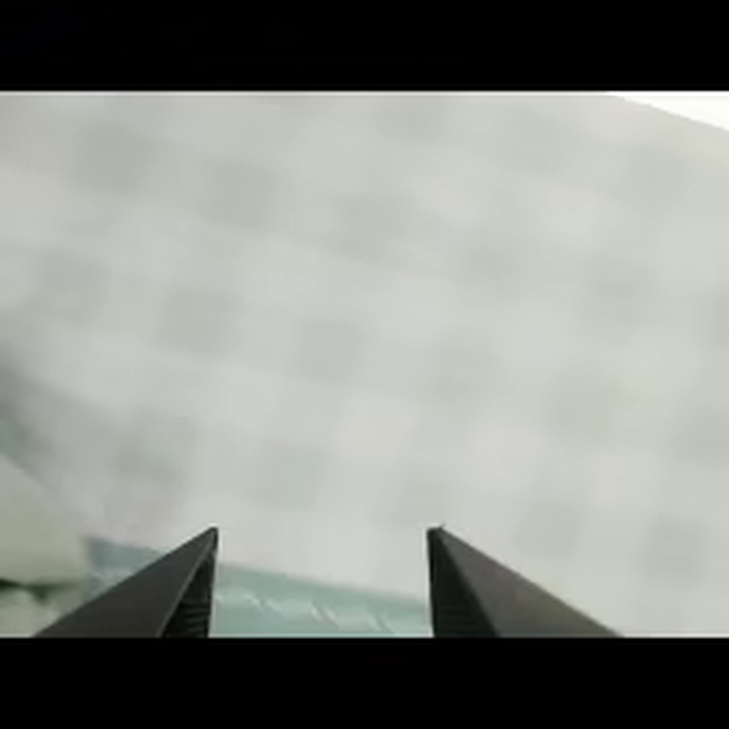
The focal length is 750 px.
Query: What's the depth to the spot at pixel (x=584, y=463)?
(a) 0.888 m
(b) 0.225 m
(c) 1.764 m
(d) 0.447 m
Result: (d) 0.447 m
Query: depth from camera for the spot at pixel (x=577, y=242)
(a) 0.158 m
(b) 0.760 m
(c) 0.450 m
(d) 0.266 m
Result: (c) 0.450 m
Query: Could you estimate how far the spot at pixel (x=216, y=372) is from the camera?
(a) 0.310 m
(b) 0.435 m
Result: (b) 0.435 m
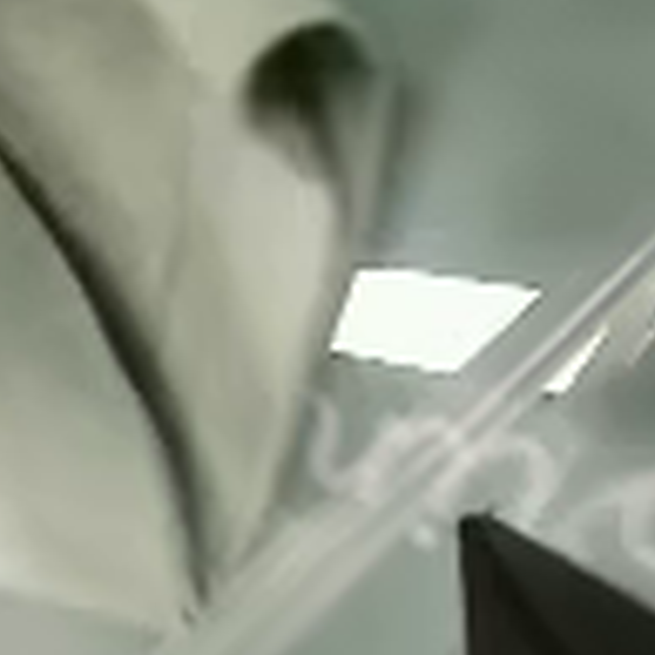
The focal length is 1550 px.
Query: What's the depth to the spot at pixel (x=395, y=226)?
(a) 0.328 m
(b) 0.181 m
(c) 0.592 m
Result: (b) 0.181 m
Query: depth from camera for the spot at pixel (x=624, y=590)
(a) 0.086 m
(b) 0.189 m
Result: (b) 0.189 m
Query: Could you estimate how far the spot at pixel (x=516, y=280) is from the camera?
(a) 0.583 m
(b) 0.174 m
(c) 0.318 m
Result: (b) 0.174 m
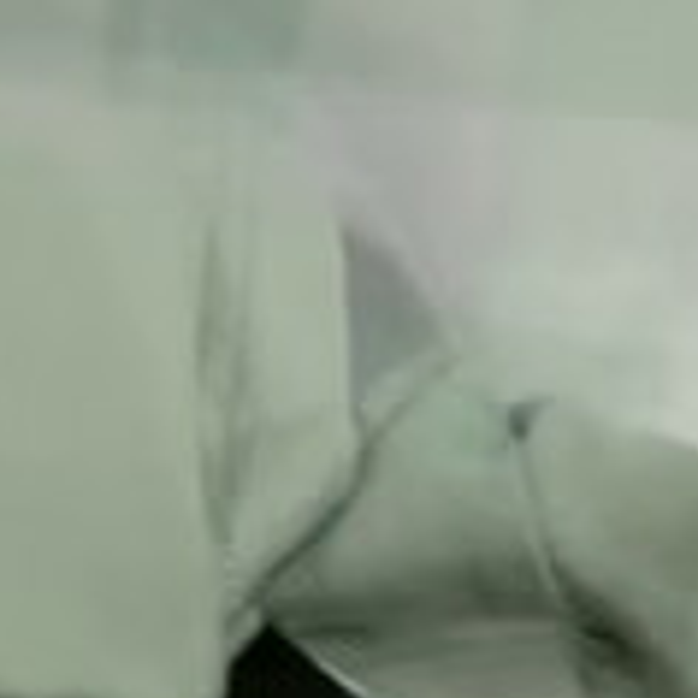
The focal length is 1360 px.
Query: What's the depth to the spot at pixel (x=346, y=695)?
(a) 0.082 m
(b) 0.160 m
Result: (b) 0.160 m
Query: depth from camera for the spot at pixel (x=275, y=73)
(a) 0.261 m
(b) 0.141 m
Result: (a) 0.261 m
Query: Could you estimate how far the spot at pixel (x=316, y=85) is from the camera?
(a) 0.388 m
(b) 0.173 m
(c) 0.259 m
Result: (c) 0.259 m
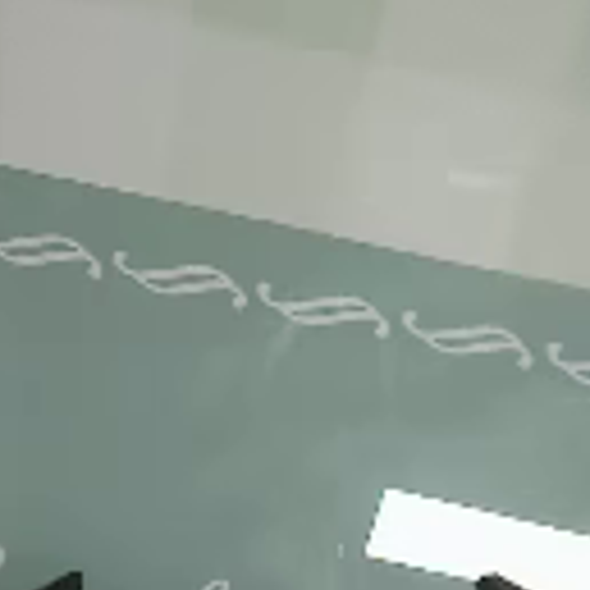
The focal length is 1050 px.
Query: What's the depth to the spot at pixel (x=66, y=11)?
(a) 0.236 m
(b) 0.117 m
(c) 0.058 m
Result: (a) 0.236 m
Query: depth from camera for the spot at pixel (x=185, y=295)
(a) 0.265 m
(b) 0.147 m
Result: (a) 0.265 m
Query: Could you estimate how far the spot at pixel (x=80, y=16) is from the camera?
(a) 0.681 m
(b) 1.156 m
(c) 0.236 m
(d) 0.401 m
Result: (c) 0.236 m
